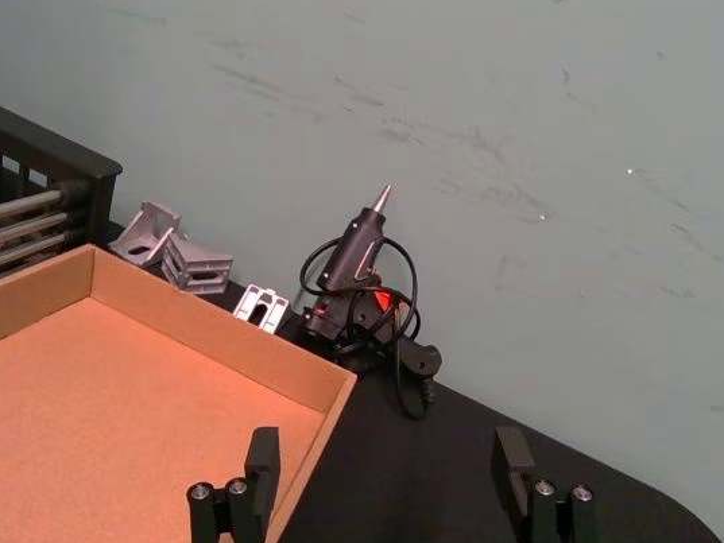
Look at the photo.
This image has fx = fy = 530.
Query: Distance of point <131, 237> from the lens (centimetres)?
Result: 44.3 centimetres.
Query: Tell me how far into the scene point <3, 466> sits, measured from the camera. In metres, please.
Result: 0.243 metres.
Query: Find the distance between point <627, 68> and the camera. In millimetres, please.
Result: 331 millimetres.
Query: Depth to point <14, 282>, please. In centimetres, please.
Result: 30.0 centimetres.
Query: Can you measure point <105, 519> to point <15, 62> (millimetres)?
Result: 414 millimetres.
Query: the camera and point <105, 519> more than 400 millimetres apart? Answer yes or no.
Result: No.
